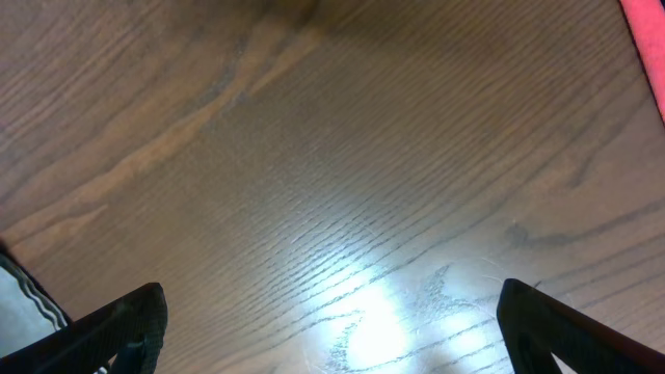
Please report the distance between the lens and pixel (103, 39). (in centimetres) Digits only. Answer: 23.3
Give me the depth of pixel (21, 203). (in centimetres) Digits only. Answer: 26.1
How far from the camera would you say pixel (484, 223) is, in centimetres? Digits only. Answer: 24.2
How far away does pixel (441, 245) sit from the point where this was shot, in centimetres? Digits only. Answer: 24.7
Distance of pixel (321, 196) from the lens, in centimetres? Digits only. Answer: 24.5
